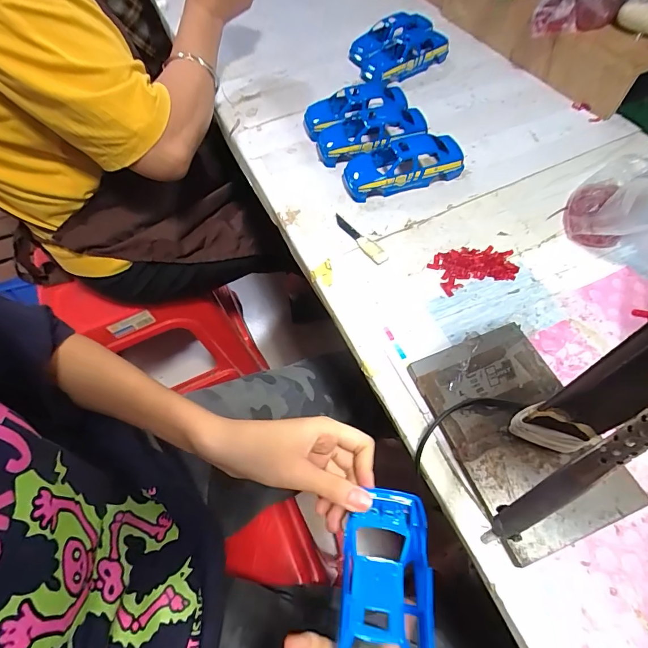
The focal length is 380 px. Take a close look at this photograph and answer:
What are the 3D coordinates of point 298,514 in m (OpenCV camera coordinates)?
(-0.038, 0.285, 0.560)

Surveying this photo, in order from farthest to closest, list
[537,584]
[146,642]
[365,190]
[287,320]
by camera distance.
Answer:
[287,320]
[365,190]
[146,642]
[537,584]

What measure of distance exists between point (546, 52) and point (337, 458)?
0.550 metres

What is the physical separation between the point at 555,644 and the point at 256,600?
316 millimetres

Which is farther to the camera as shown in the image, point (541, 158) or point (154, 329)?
point (154, 329)

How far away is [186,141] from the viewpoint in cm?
44.5

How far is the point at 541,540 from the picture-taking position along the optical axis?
23.9 cm

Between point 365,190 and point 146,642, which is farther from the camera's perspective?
point 365,190

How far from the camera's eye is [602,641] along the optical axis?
0.218 meters

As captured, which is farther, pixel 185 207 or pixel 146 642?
pixel 185 207

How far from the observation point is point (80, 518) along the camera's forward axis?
25.0 centimetres

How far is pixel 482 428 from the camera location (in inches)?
10.79

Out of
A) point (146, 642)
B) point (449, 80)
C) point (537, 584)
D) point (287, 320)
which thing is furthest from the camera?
point (287, 320)

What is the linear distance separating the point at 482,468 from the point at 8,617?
28.0cm

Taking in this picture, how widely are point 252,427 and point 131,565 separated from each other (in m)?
0.167

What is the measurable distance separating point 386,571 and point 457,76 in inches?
22.95

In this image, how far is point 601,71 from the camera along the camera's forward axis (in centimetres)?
44.2

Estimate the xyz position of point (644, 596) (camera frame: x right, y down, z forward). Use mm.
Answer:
(193, 164, 226)

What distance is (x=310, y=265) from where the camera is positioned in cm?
37.5

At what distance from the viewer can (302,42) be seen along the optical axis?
546mm

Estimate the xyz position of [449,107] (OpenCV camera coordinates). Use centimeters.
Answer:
(15.9, -27.5, 47.6)

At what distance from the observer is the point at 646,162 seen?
1.136 feet

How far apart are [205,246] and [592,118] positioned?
0.558m
